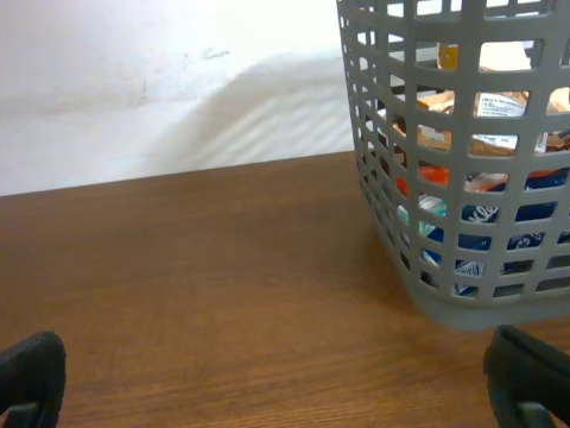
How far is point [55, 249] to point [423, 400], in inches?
17.2 in
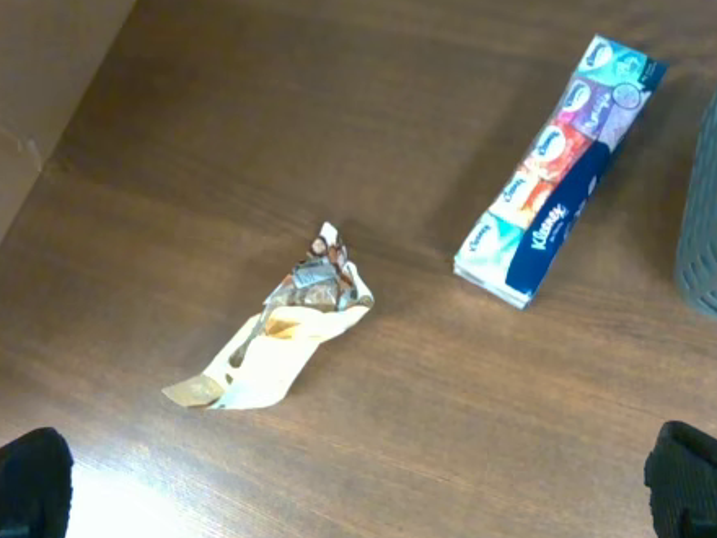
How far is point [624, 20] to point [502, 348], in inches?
15.4 in
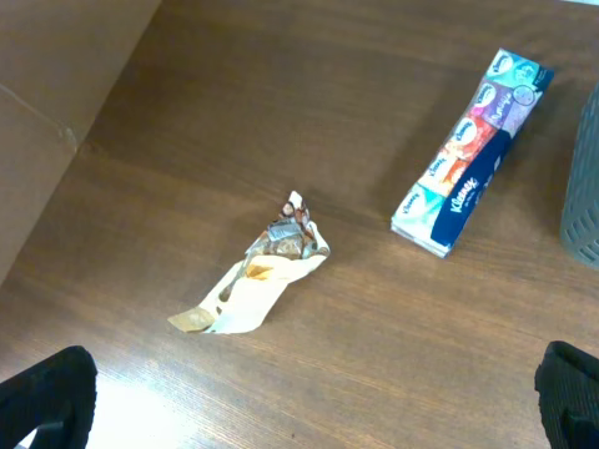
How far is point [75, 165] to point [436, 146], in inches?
21.0 in
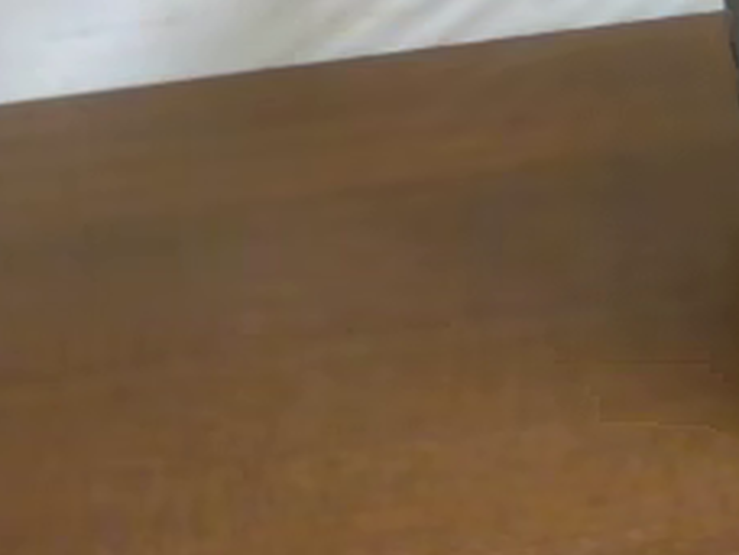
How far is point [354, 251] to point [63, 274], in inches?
5.0 in
